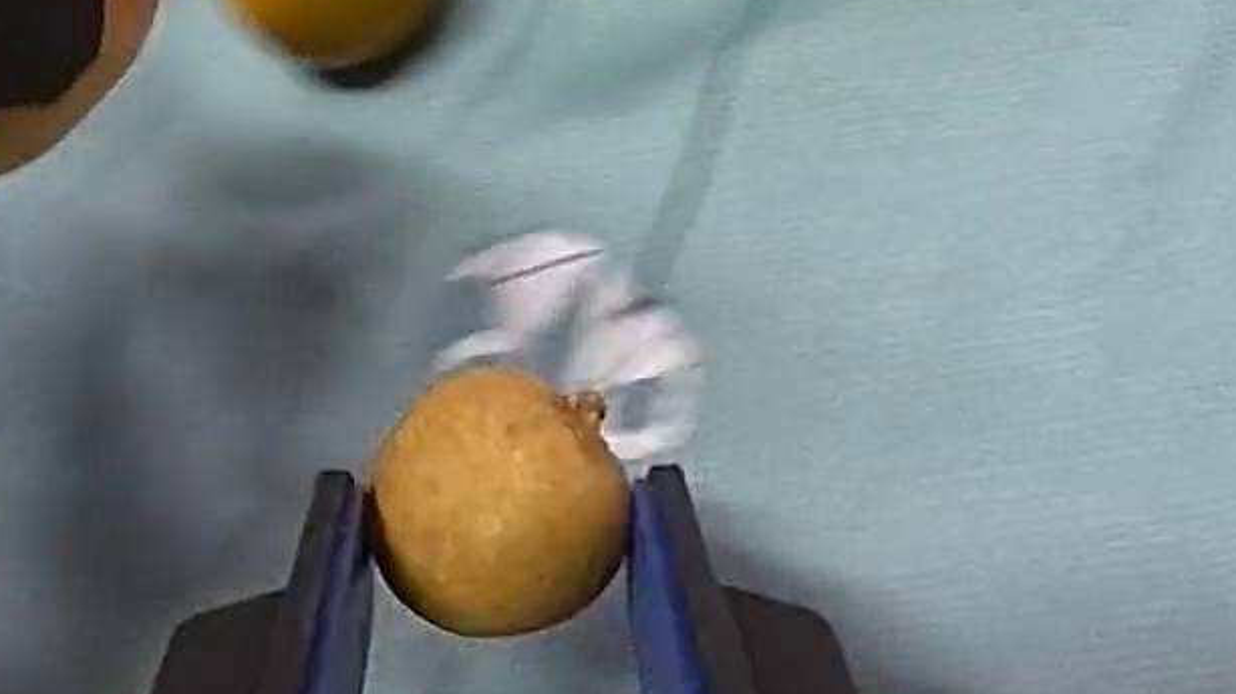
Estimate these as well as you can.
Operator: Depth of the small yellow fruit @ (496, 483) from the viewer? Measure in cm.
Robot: 11.5 centimetres
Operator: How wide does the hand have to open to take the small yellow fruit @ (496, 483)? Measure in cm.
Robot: 2.5 centimetres
